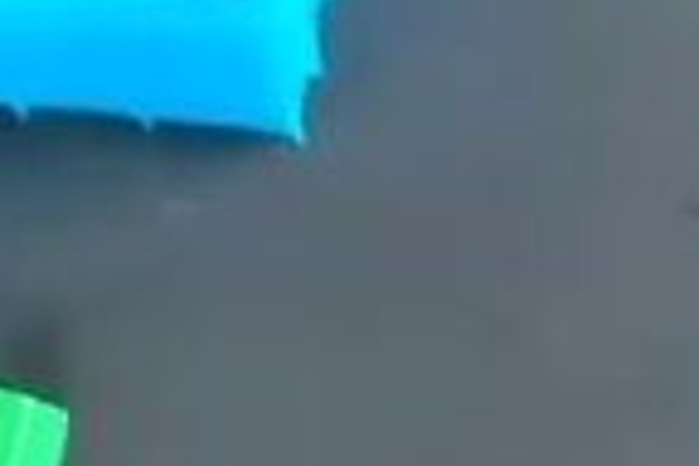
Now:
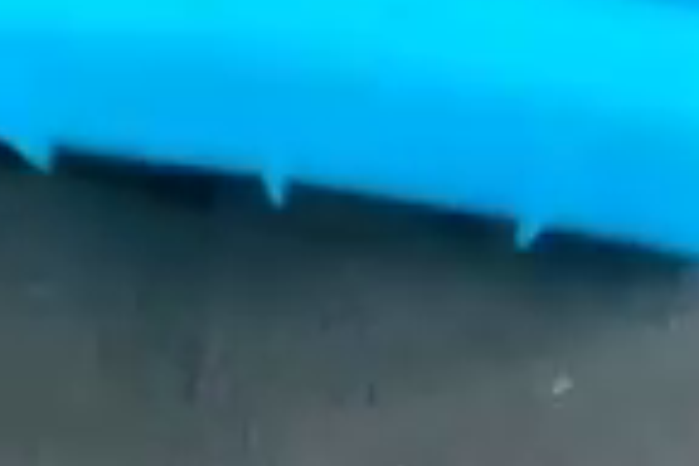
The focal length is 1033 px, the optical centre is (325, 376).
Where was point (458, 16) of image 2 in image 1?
out of view
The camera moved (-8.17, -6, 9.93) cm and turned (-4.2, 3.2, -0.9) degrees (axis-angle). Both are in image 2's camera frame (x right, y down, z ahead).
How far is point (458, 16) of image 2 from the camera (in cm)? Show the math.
In image 1: out of view, so can't triangulate
Depth ≈ 7.4 cm
